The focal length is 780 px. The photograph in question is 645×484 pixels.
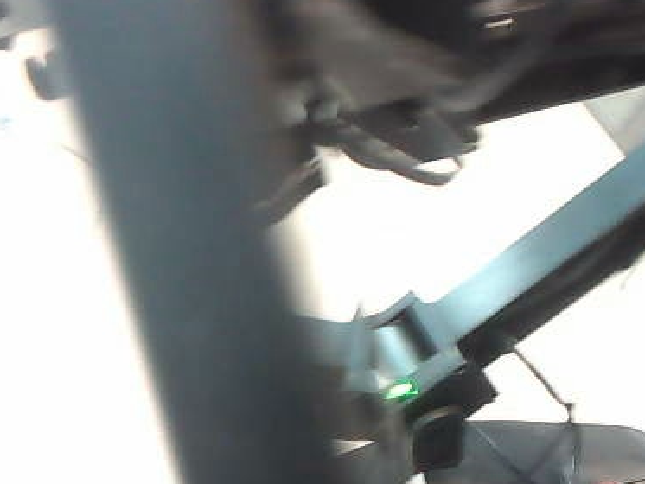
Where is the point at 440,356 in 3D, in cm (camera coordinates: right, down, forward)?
(6.5, 6.4, 43.0)

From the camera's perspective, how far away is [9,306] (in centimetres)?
51.6

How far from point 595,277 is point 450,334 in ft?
0.309

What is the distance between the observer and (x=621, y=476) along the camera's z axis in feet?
2.054

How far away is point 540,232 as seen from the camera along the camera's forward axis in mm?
454

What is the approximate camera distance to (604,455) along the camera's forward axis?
65.3 cm

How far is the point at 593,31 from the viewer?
339 mm

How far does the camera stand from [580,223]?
1.458 feet

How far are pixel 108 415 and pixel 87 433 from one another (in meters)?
0.018

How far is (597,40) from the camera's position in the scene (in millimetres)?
343

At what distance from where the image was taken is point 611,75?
35.6 centimetres

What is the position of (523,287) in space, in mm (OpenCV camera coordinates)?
(113, 26, 435)

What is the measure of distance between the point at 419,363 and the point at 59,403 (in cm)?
21.5

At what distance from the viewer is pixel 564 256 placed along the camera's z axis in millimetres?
435

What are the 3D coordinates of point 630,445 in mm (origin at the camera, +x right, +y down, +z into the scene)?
(275, 182, 682)
